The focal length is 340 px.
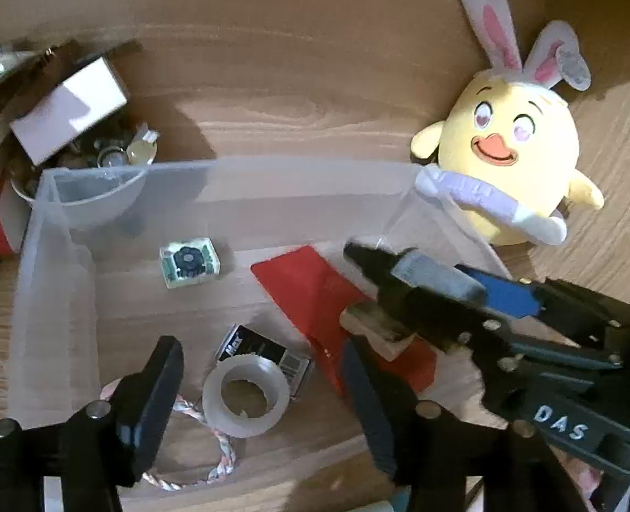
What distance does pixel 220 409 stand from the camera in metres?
0.133

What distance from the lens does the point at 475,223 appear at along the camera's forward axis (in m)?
0.307

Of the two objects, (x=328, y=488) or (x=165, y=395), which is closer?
(x=165, y=395)

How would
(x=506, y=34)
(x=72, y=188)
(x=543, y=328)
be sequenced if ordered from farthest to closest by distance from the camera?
(x=506, y=34)
(x=543, y=328)
(x=72, y=188)

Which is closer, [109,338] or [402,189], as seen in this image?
[109,338]

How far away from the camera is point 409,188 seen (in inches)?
10.40

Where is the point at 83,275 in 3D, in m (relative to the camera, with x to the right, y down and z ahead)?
(-0.140, 0.012, 0.174)

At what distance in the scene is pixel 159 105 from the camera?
0.785 feet

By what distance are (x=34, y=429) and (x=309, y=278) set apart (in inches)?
7.38

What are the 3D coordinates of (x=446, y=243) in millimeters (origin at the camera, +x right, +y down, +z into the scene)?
(97, -9, 239)

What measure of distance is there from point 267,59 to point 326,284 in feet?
0.613

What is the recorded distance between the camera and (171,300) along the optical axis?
198mm

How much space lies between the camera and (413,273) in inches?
6.67

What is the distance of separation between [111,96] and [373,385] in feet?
0.648

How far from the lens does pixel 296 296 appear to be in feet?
0.715

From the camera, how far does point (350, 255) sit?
0.243 meters

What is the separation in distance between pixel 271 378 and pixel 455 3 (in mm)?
364

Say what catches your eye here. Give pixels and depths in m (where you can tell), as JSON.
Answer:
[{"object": "braided cord", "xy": [220, 454]}, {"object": "tape roll", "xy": [246, 396], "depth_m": 0.173}, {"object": "clear plastic bin", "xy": [209, 174]}]
